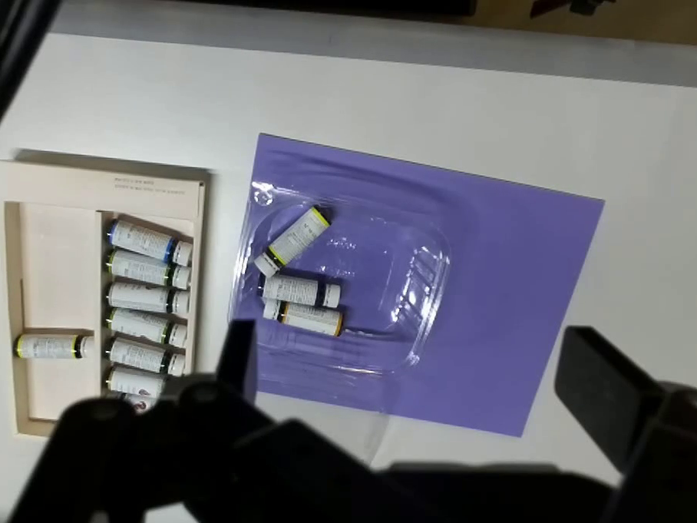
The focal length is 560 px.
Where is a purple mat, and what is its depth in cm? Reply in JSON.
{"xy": [510, 269], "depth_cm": 55.3}
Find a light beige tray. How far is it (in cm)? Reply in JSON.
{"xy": [92, 183], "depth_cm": 50.2}
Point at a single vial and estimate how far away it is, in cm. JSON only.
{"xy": [48, 346], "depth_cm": 55.7}
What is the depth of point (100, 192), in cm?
50.5
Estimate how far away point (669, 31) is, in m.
0.645
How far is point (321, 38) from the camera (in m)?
0.491
